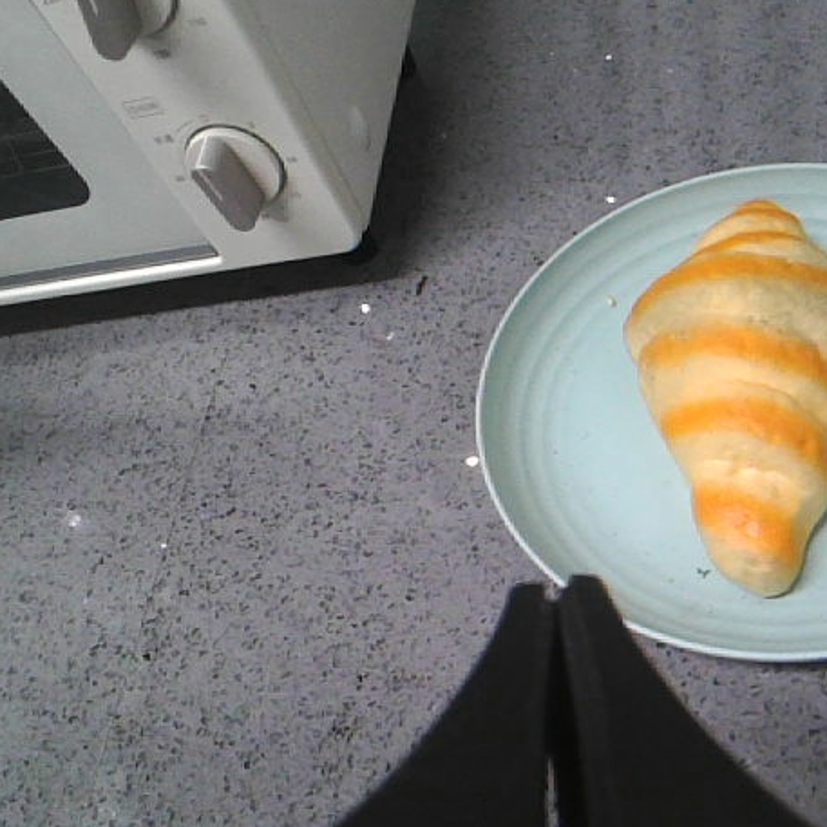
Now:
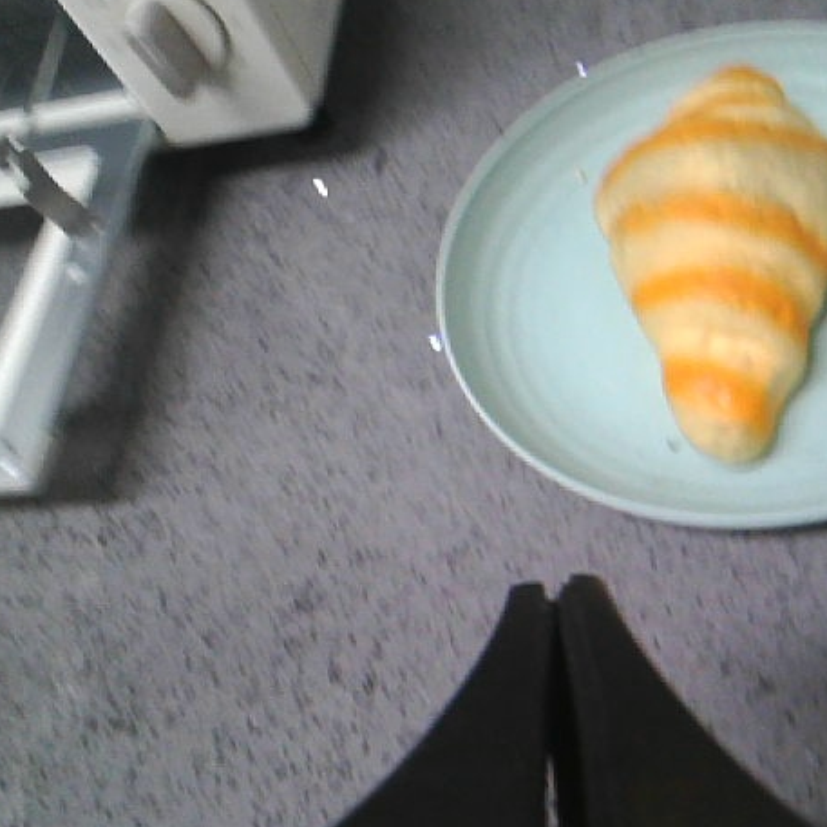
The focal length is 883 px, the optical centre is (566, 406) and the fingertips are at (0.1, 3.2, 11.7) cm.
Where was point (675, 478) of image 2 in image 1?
[706, 607]
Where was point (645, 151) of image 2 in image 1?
[673, 282]
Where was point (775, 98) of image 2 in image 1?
[795, 233]
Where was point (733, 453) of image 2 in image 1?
[763, 583]
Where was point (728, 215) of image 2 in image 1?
[753, 348]
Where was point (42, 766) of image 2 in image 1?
out of view
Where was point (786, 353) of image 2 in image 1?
[812, 484]
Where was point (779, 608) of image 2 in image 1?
[810, 745]
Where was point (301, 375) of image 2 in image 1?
[343, 492]
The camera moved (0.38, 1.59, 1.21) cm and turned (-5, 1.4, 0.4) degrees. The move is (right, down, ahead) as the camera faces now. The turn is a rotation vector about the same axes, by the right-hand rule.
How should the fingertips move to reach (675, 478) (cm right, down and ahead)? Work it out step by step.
In image 1: (706, 607)
Lens distortion: small
With the camera's turn undone = (706, 607) rotated by (5, -1.4, -0.4) degrees = (683, 526)
Shift in y = 526 − 478 = 48 px
Pixels from centre = 526 − 406 = 120 px
Depth = (focal length × move down − pixels from centre × move ahead) ÷ shift = (883 × 1.59 − 120 × 1.21) ÷ 48 = (1403.97 − 145.2) ÷ 48 = 1258.77 ÷ 48 = 26.2 cm
Right of the camera = (x − centre x) × depth ÷ focal length = (675 − 566) × 26.2 ÷ 883 = 3.2 cm
Down from the camera = (y − centre y) × depth ÷ focal length = (478 − 406) × 26.2 ÷ 883 = 2.1 cm
Offset = (right, down, depth) − fingertips = (3.2, 2.1, 26.2) − (0.1, 3.2, 11.7) = (3.1, -1.1, 14.5) cm
Would the fingertips close on that exact spot? no
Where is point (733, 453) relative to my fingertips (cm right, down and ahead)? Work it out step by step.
In image 1: (763, 583)
Lens distortion: small
With the camera's turn undone = (763, 583) rotated by (5, -1.4, -0.4) degrees = (739, 502)
Shift in y = 502 − 453 = 49 px
Pixels from centre = 502 − 406 = 96 px
Depth = (focal length × move down − pixels from centre × move ahead) ÷ shift = (883 × 1.59 − 96 × 1.21) ÷ 49 = (1403.97 − 116.16) ÷ 49 = 1287.81 ÷ 49 = 26.3 cm
Right of the camera = (x − centre x) × depth ÷ focal length = (733 − 566) × 26.3 ÷ 883 = 5.0 cm
Down from the camera = (y − centre y) × depth ÷ focal length = (453 − 406) × 26.3 ÷ 883 = 1.4 cm
Offset = (right, down, depth) − fingertips = (5.0, 1.4, 26.3) − (0.1, 3.2, 11.7) = (4.9, -1.8, 14.6) cm
Would the fingertips close on that exact spot? no
